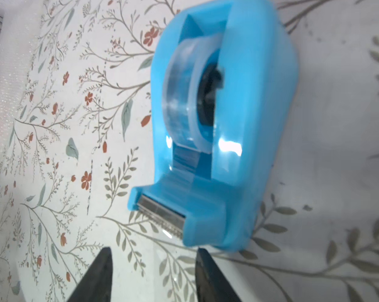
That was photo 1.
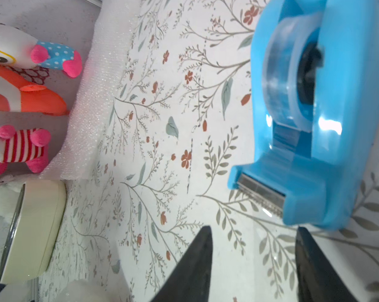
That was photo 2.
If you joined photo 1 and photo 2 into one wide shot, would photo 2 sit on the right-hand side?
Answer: no
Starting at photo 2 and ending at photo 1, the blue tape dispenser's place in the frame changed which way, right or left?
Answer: left
